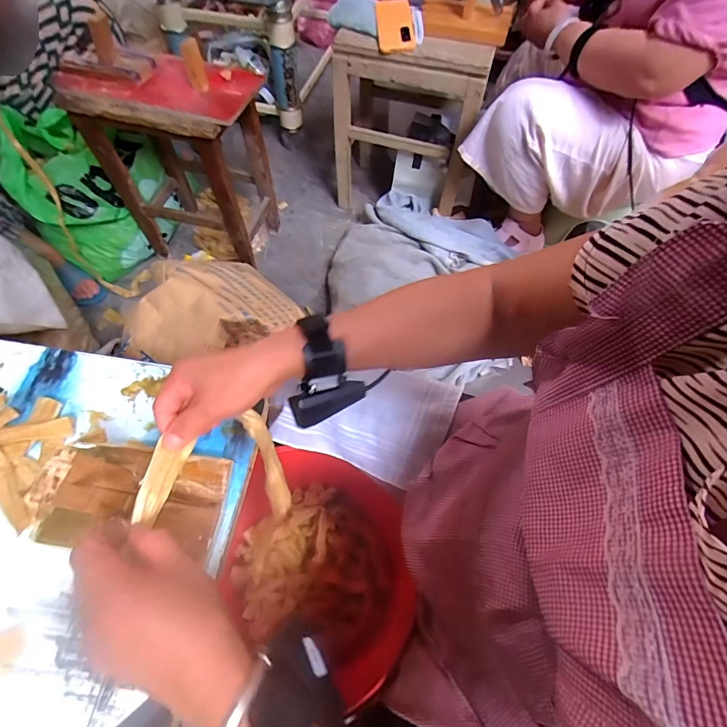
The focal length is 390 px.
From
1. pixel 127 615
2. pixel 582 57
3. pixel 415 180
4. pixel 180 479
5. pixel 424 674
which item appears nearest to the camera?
pixel 127 615

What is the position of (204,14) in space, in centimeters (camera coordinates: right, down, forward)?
(-46.7, -102.7, 114.0)

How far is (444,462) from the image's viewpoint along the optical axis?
424 millimetres

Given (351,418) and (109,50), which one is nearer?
(351,418)

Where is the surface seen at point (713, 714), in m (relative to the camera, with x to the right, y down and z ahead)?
(0.133, 0.134, 0.148)

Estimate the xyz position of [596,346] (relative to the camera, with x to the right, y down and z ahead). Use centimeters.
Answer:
(14.9, -1.1, 24.8)

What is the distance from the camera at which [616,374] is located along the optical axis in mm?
238

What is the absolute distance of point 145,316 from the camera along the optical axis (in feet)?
2.27

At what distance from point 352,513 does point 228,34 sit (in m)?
1.49

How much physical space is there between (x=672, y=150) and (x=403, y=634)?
106.0 cm

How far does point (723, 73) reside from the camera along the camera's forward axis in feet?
2.29

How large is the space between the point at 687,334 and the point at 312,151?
136.9 cm

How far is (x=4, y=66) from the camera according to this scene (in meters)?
0.97

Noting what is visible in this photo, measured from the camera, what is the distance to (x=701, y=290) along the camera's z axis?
0.19m

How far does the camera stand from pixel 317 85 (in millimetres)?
1499

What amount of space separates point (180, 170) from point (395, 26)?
668 millimetres

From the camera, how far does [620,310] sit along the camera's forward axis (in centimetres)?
22.2

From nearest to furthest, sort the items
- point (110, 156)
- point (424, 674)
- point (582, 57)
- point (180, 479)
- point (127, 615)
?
point (127, 615)
point (180, 479)
point (424, 674)
point (582, 57)
point (110, 156)

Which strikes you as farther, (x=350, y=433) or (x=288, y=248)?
(x=288, y=248)

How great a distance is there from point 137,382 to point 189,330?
0.26 m

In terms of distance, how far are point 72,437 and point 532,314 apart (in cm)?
43.1

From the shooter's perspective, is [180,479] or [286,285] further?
[286,285]

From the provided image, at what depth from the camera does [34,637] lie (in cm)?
30.2
